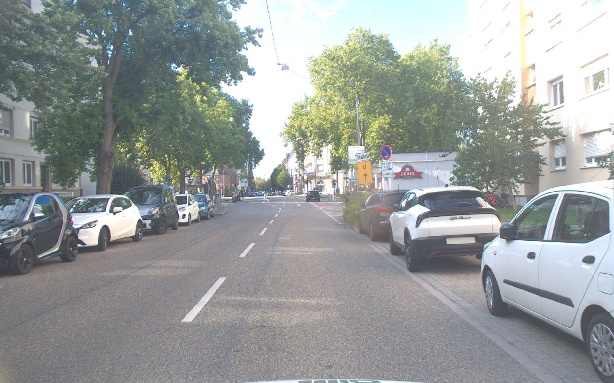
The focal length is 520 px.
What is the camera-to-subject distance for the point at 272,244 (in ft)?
49.2

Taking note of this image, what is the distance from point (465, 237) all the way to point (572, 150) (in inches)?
635

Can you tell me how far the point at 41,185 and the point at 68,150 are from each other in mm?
12400

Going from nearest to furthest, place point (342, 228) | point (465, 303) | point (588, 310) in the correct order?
point (588, 310), point (465, 303), point (342, 228)

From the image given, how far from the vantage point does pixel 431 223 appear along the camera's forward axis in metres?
9.38

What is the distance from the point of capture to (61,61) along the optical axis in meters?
15.2

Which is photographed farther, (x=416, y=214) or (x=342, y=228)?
(x=342, y=228)

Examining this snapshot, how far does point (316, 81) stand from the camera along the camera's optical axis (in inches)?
2183

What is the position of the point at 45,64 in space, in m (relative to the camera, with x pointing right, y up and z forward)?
(-7.91, 3.52, 15.33)

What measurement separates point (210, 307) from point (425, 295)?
3160 mm

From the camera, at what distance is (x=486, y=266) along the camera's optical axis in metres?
6.65

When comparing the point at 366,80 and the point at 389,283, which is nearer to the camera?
the point at 389,283

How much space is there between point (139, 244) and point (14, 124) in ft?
75.9

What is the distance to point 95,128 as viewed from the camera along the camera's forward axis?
25695 mm

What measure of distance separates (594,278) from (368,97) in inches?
2004

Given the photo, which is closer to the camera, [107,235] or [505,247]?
[505,247]

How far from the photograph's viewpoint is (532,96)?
91.2ft

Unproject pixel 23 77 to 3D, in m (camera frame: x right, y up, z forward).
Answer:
(-7.57, 2.78, 13.54)

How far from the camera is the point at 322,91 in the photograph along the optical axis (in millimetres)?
55982

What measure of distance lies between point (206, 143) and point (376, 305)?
230ft

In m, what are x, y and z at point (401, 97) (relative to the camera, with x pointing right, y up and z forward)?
(10.17, 9.90, 58.87)

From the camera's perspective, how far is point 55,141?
24677 mm

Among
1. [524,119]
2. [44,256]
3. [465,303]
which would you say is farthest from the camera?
[524,119]
